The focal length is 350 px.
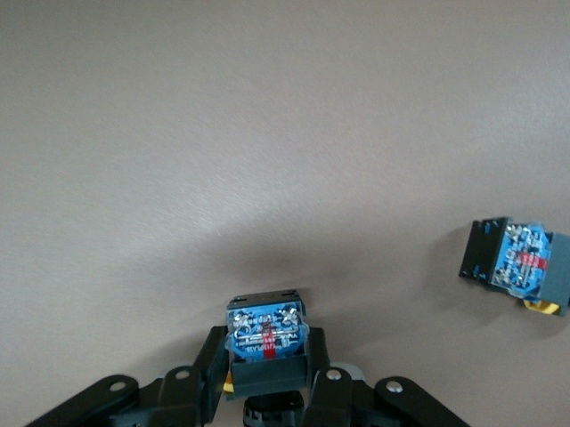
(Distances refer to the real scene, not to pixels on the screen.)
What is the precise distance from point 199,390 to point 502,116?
0.205 m

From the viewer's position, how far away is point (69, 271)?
0.174m

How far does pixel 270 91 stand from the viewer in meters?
0.185

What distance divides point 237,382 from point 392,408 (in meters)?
0.070

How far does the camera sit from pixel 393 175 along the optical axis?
7.39 inches

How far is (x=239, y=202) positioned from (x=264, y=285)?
0.149 feet

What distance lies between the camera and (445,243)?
0.617 ft

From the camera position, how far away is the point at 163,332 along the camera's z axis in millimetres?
176

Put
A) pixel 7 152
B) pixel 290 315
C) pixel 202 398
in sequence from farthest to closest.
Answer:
pixel 7 152 → pixel 290 315 → pixel 202 398

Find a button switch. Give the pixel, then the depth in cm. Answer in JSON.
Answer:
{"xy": [265, 342], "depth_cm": 14.8}

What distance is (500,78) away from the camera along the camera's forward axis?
0.195 meters

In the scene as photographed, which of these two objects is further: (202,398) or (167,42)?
(167,42)

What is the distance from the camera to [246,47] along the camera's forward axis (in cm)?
18.6

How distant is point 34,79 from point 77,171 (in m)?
0.053

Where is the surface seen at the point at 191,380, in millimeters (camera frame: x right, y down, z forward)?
(-32, 54, 114)

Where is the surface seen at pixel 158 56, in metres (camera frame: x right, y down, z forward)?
(-0.068, -0.086, 0.182)

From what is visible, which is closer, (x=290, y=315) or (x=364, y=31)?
(x=290, y=315)

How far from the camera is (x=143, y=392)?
11.3cm
